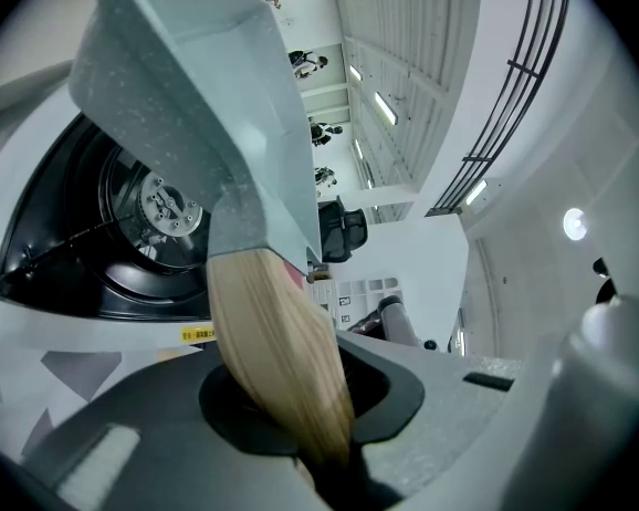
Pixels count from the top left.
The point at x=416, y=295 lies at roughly 112.0 inches from the camera.
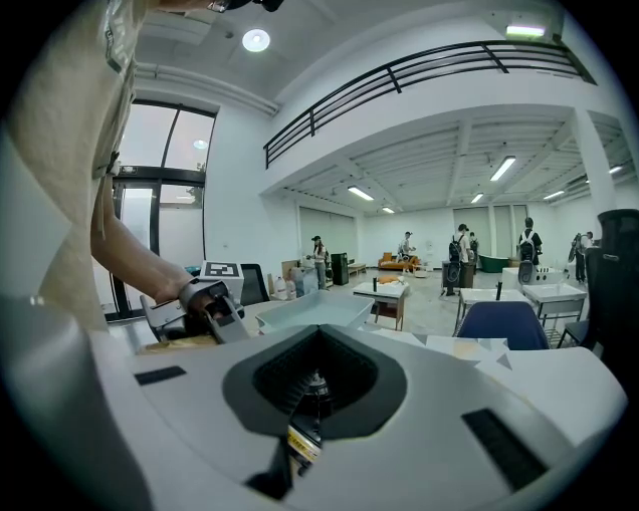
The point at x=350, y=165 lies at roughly 96.0 inches from the camera.
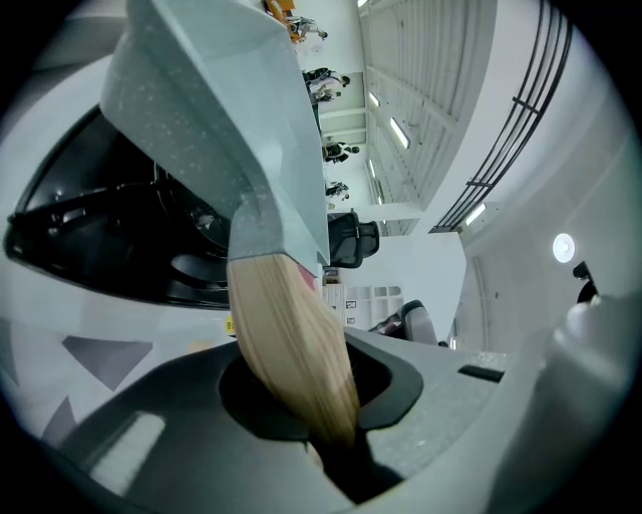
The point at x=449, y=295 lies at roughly 101.7 inches from the camera.
